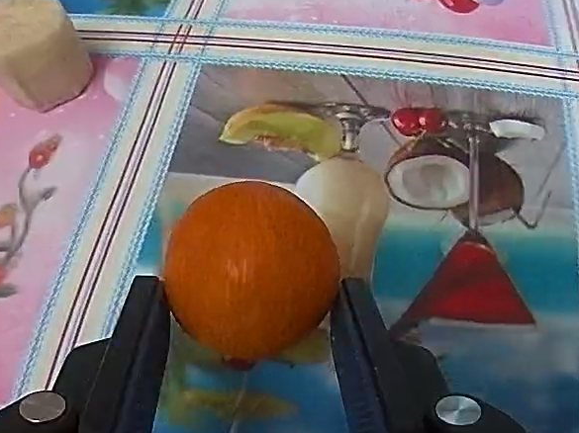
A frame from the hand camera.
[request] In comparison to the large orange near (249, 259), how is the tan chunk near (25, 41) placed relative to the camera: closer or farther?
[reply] Farther.
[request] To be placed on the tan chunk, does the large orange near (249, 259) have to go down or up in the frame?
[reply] Up.
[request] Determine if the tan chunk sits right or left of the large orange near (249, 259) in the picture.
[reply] Left.
